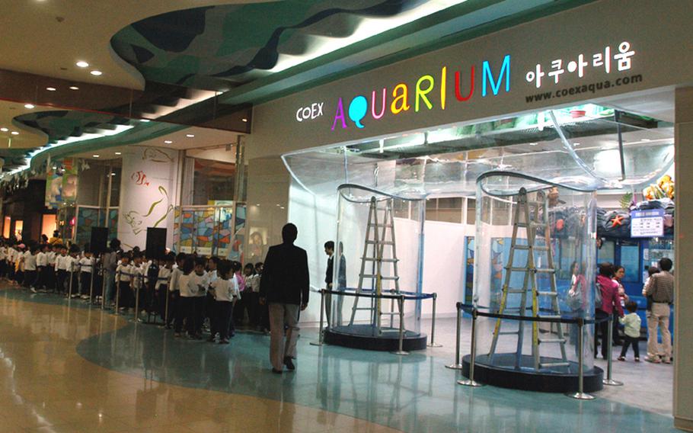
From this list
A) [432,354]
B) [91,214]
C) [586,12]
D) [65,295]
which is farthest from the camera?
[91,214]

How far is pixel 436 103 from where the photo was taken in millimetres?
7641

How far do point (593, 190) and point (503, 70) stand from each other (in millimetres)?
1889

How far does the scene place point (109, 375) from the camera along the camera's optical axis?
645cm

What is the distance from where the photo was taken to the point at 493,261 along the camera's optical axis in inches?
299

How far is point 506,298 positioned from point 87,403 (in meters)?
4.69

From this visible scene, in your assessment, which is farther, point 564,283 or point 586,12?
point 564,283

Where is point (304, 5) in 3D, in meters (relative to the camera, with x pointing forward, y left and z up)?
(7.07, 0.48, 2.40)

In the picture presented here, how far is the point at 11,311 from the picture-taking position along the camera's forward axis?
11711 millimetres

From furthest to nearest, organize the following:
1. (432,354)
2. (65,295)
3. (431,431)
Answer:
(65,295) → (432,354) → (431,431)

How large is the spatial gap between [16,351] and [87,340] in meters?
1.25

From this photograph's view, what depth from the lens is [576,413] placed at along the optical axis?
5895mm

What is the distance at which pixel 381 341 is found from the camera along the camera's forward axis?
9.12 m

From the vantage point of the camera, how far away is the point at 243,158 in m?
11.6

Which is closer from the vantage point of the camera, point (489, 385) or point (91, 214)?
point (489, 385)

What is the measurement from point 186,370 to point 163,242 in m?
5.90

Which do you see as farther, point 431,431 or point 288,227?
point 288,227

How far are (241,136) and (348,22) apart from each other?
430 centimetres

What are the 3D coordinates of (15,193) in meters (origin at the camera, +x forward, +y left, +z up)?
(31.02, 16.58, 1.16)

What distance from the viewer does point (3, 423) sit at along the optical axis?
4.56 meters

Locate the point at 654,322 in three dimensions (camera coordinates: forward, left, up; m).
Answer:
(9.65, -4.80, -1.64)

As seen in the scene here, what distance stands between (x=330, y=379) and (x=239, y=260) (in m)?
5.35

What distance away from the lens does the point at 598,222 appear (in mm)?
12930
